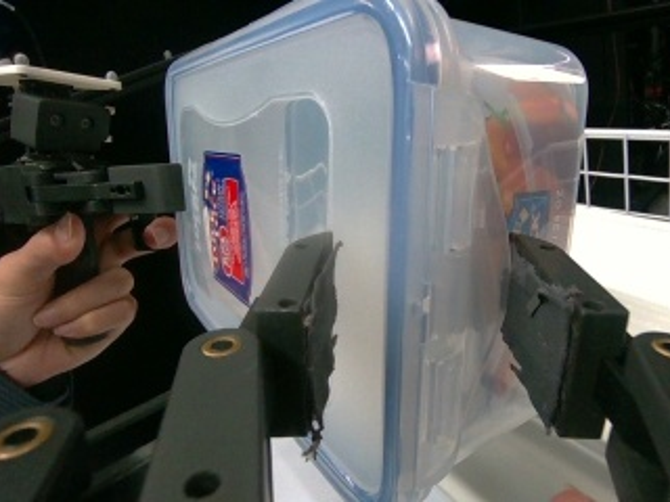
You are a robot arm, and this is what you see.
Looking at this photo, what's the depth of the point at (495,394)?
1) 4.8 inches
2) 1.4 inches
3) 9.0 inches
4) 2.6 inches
1
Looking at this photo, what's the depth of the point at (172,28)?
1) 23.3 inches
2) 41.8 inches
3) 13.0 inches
2
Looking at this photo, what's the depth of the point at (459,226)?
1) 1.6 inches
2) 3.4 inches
2
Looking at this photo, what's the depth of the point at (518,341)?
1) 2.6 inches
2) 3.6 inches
2
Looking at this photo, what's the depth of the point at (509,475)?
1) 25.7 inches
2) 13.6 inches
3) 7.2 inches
2
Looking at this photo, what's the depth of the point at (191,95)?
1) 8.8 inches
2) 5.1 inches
1
